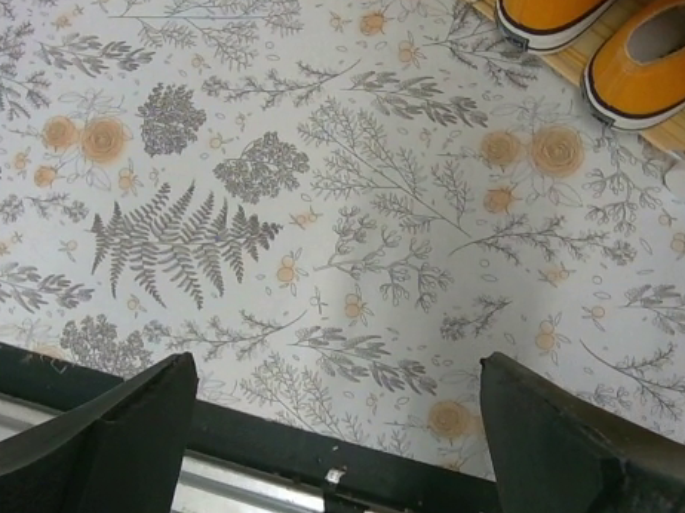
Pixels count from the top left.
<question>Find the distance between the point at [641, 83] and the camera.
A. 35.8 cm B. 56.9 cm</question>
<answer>A. 35.8 cm</answer>
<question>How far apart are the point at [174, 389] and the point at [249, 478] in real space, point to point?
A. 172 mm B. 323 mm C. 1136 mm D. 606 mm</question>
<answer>B. 323 mm</answer>
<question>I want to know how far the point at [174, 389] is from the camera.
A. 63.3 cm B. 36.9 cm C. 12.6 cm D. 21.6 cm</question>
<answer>C. 12.6 cm</answer>
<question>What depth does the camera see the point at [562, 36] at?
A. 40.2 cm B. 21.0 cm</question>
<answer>A. 40.2 cm</answer>
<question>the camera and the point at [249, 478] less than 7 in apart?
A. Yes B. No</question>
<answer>B. No</answer>
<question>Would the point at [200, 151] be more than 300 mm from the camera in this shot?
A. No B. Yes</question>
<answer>B. Yes</answer>
